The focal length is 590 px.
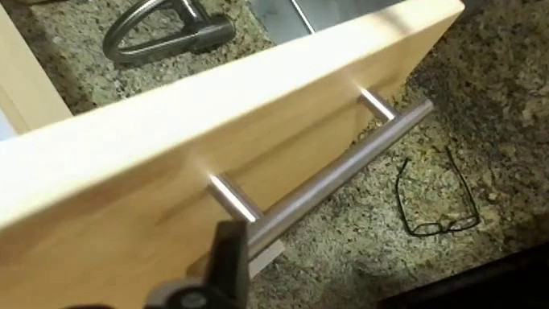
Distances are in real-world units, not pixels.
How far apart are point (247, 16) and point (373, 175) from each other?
0.401 m

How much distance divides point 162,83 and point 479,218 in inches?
24.64

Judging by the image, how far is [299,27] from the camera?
4.155ft

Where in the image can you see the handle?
(336,175)

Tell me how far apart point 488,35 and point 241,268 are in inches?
35.39

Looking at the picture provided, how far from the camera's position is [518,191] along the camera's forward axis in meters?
0.985

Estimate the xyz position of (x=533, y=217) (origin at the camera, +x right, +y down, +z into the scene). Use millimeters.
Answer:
(440, 108, 982)

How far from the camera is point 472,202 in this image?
3.399ft

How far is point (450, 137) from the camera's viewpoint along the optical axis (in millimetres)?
1021

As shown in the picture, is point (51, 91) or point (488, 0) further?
point (488, 0)

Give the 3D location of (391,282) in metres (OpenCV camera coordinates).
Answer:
(0.242, 0.265, 1.195)

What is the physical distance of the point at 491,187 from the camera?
3.307 ft

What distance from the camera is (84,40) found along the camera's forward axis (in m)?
1.024

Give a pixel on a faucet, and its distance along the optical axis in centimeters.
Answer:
(176, 26), 115.9 centimeters

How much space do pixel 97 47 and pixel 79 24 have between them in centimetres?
4.6

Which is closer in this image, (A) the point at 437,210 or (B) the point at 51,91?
(B) the point at 51,91

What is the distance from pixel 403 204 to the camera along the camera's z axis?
44.02 inches

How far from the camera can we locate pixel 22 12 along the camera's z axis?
0.974 m

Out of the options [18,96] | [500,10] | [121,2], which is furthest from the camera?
[121,2]
